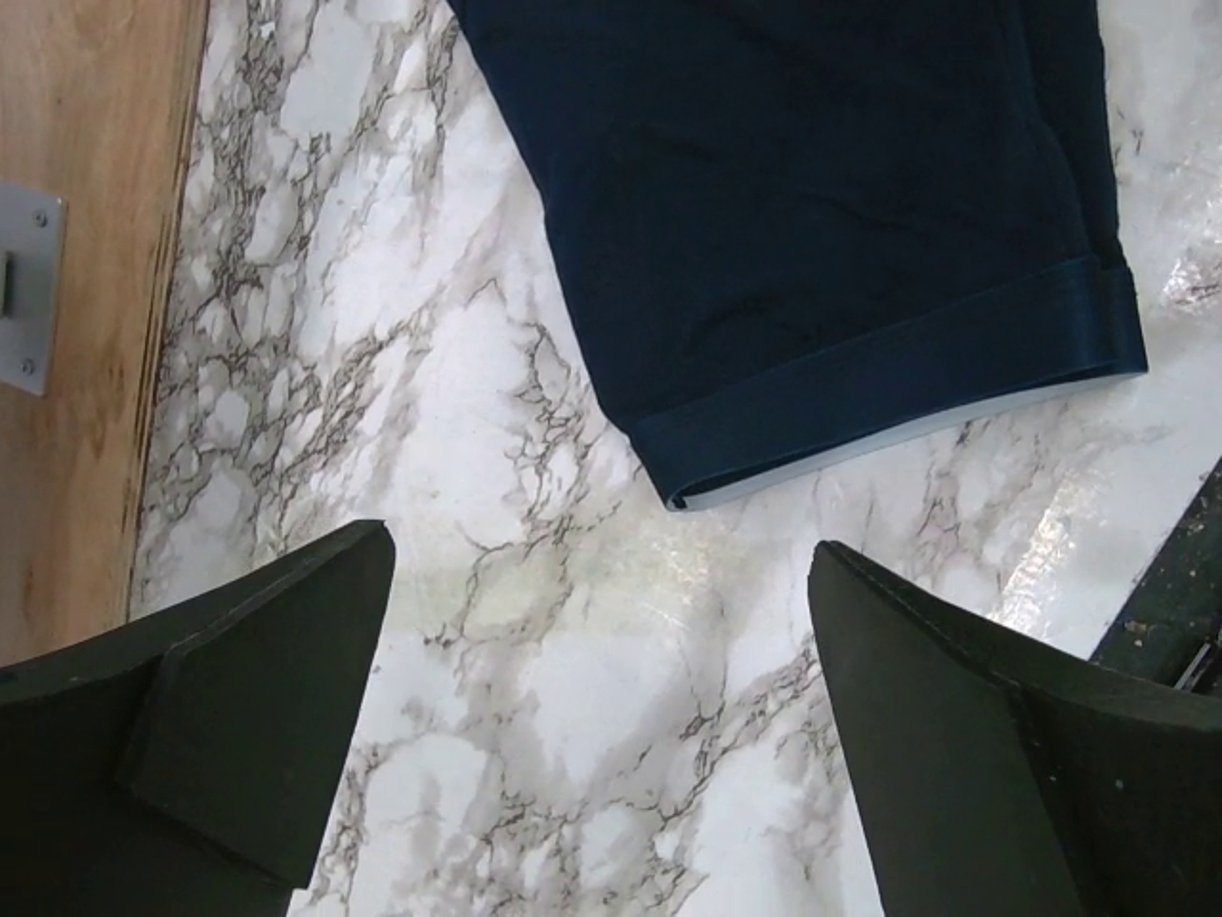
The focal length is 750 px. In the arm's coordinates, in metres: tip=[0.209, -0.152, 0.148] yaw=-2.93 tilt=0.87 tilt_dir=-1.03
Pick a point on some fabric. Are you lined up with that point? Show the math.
Fabric: pixel (833, 220)
Going straight down, the gripper lands at: (730, 497)
Gap right in the image ≈ 0.036 m
Gap up in the image ≈ 0.092 m
Image right, in the arm's axes = (cos(yaw), sin(yaw)) = (cos(-2.93), sin(-2.93)) = (-0.978, -0.210)
Image up, in the arm's axes = (-sin(yaw), cos(yaw)) = (0.210, -0.978)
Move = gap right · image right + gap up · image up = 0.036 · (-0.978, -0.210) + 0.092 · (0.210, -0.978) = (-0.016, -0.098) m
New position = tip + move = (0.209, -0.152) + (-0.016, -0.098) = (0.193, -0.250) m
Distance to move = √((-0.016)² + (-0.098)²) = 0.099 m
Lined up (within 0.02 m)? 0.099 ≥ 0.02, so no
